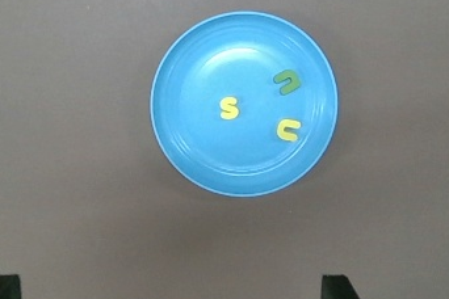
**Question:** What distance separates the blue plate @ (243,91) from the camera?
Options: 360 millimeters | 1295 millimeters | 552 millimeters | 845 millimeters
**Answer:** 552 millimeters

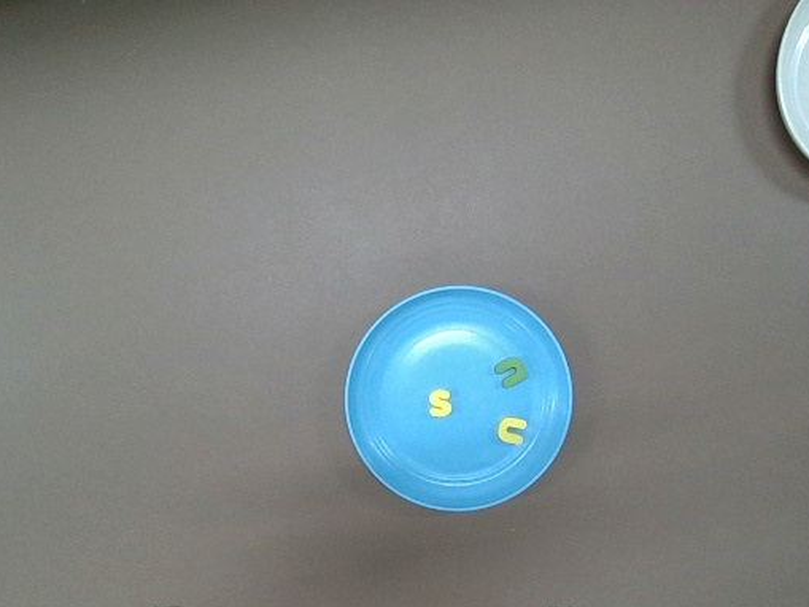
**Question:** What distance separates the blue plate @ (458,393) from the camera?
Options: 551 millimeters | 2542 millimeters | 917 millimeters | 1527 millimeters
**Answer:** 551 millimeters

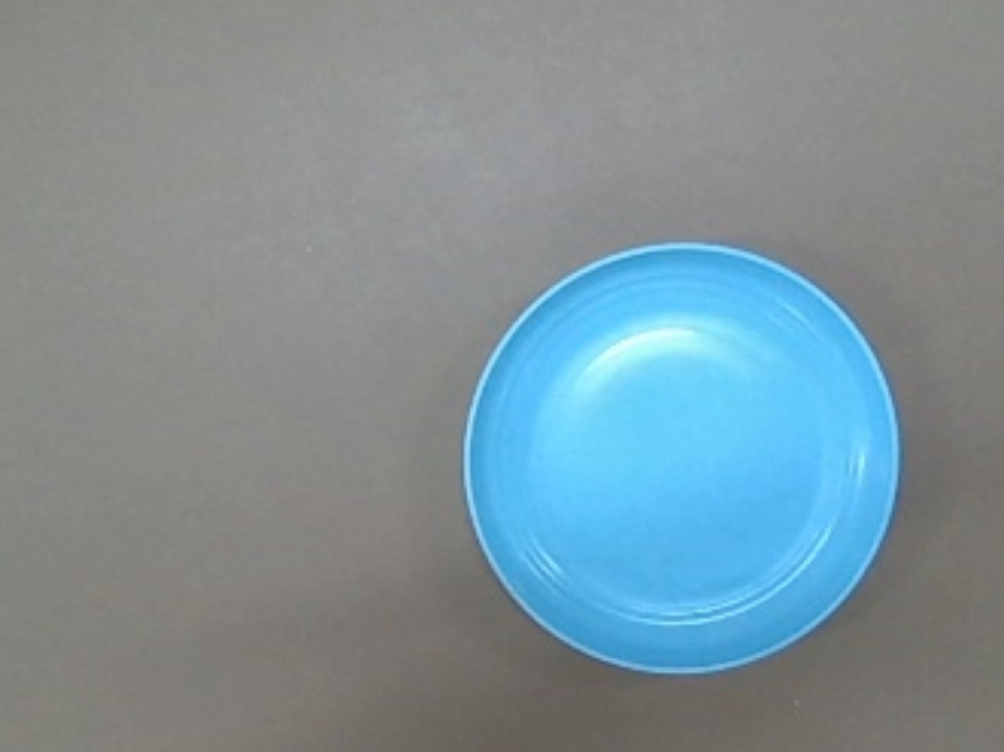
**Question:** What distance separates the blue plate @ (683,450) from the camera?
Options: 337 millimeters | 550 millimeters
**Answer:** 550 millimeters

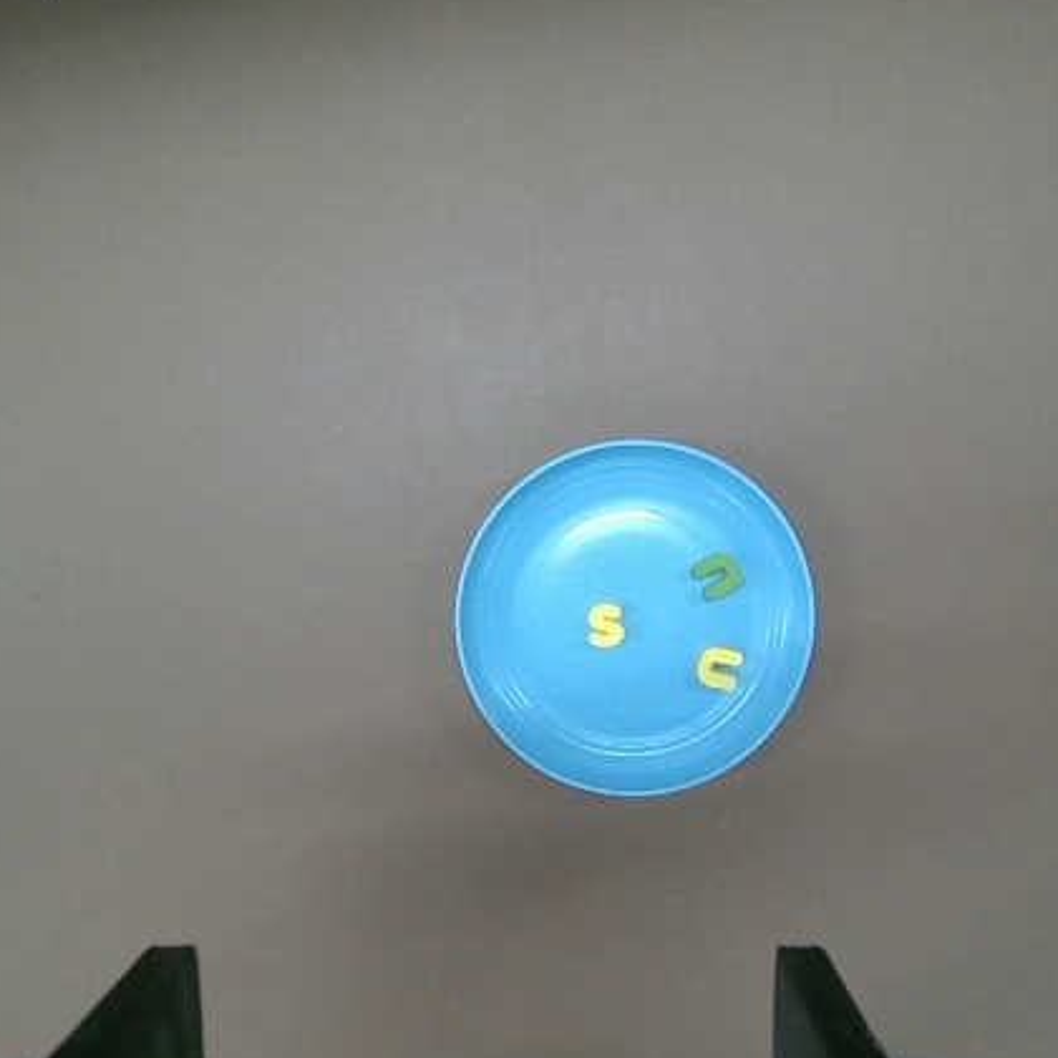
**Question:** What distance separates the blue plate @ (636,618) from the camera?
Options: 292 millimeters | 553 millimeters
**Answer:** 553 millimeters

